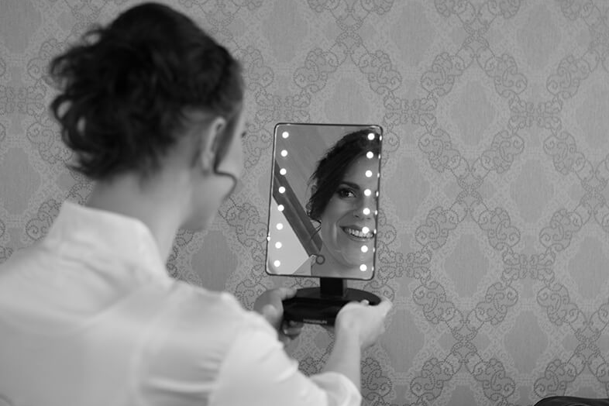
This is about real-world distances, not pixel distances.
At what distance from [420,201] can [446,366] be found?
425 millimetres

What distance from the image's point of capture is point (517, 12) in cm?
174

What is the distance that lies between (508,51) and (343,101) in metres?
0.43

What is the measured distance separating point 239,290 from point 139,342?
1.04m

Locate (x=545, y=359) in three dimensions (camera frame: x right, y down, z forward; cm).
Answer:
(61, 40, 176)

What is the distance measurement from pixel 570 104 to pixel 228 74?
1190 millimetres

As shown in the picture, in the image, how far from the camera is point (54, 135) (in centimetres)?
178

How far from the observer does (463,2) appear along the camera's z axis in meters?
1.74

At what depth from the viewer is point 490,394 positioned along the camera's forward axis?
176cm

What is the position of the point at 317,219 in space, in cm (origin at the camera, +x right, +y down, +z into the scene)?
(3, 3, 140)

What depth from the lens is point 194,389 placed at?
0.73 m

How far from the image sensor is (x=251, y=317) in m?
0.78

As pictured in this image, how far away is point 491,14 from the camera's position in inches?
68.5

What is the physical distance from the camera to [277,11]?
1753mm

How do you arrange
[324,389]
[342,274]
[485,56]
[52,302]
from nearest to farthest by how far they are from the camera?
[52,302] → [324,389] → [342,274] → [485,56]

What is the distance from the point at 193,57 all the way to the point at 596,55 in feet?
4.26

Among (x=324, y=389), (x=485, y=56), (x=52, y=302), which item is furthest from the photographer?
(x=485, y=56)

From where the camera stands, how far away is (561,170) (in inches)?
68.9

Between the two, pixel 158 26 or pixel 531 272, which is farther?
pixel 531 272

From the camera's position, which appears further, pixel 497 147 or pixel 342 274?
pixel 497 147

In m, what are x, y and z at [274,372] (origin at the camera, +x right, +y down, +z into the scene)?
(-0.03, 0.19, 0.77)

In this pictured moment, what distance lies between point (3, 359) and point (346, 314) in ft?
1.69

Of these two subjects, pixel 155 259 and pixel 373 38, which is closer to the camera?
pixel 155 259
